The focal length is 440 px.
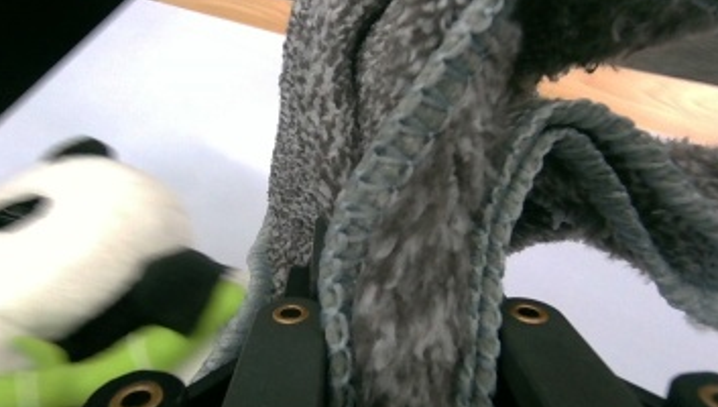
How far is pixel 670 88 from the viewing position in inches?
12.90

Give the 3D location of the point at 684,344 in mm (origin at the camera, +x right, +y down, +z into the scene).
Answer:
(165, 72, 225)

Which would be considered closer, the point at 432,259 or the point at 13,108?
the point at 432,259

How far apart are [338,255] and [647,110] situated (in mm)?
334

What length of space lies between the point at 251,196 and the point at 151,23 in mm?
312

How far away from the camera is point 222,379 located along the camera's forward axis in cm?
6.7

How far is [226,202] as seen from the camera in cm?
34.7

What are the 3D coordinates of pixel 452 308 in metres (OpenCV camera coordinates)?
(0.014, 0.016, 0.066)

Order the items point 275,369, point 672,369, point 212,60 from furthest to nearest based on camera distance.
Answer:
point 212,60 → point 672,369 → point 275,369

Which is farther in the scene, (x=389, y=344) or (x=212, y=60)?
(x=212, y=60)

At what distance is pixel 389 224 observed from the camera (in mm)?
67

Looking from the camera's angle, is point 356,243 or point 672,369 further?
point 672,369

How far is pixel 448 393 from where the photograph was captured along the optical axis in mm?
65

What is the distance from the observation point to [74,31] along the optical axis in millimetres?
575

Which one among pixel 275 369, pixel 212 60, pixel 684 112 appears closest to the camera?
pixel 275 369

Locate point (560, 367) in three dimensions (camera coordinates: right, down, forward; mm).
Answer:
(28, 23, 62)

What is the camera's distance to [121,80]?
0.469 meters

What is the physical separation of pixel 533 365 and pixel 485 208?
0.024 m

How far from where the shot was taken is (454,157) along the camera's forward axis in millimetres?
67

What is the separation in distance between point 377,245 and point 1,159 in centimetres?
53.7

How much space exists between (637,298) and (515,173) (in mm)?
219

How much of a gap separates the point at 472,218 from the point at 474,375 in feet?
0.078

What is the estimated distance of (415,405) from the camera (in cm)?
6.4
